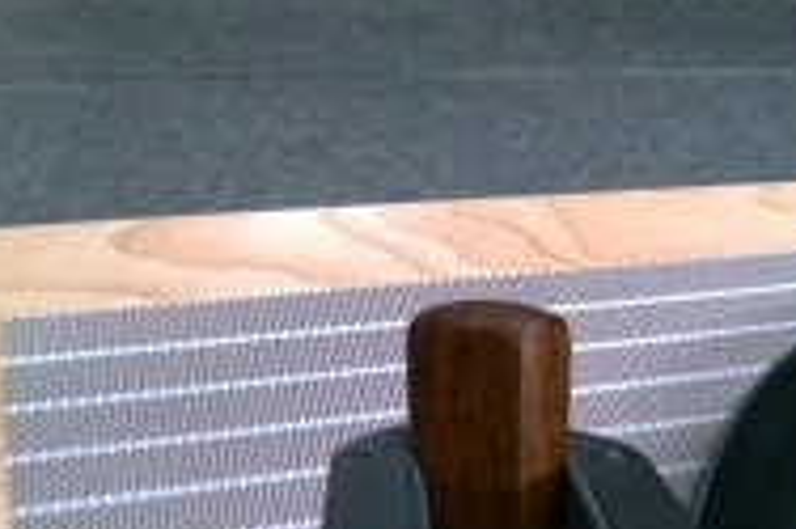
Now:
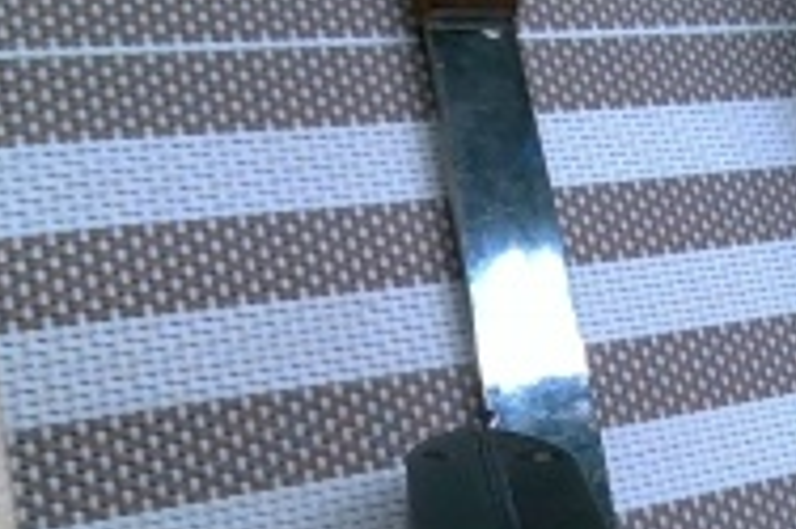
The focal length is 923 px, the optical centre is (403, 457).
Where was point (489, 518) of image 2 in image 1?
on the gripper
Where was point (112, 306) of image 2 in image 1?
out of view
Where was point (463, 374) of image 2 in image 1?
out of view
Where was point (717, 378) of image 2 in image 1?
out of view
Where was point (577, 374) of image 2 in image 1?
out of view
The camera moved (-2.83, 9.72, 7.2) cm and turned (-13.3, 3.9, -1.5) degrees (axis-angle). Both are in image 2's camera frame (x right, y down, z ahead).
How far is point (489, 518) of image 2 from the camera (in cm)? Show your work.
In image 1: it moves with the camera, so can't triangulate
Depth ≈ 8.3 cm
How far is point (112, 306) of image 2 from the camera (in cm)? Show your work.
In image 1: out of view, so can't triangulate
Depth ≈ 10.7 cm
